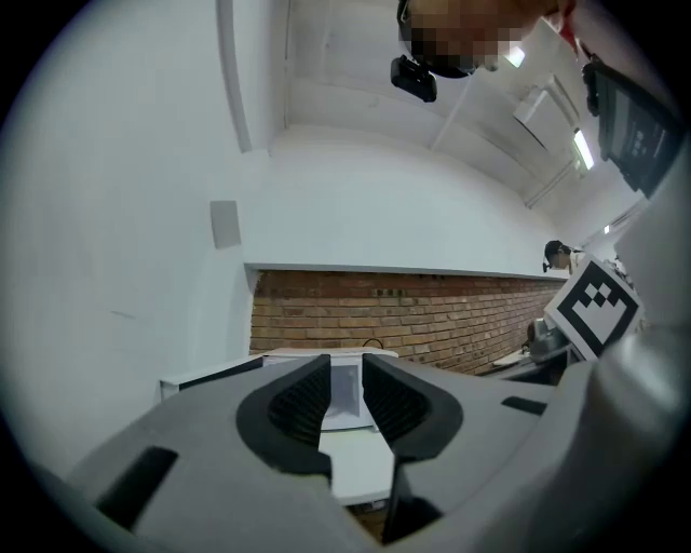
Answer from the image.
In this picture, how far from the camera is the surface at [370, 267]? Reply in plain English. The range from the camera to the surface at [370, 267] is 85.5 centimetres.
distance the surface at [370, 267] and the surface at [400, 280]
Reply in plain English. The straight-line distance between the surface at [370, 267] and the surface at [400, 280] is 27.0 centimetres.
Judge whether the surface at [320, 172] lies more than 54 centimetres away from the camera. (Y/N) Y
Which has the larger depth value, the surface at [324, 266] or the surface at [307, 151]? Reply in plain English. Between the surface at [307, 151] and the surface at [324, 266], the one that lies farther from the camera is the surface at [307, 151].
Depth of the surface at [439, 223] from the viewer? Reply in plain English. Along the camera's viewing axis, the surface at [439, 223] is 104.7 centimetres out.
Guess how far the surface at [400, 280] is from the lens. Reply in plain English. The distance from the camera to the surface at [400, 280] is 100.4 centimetres.
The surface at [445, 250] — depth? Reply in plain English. In this image, the depth of the surface at [445, 250] is roughly 96.7 centimetres.
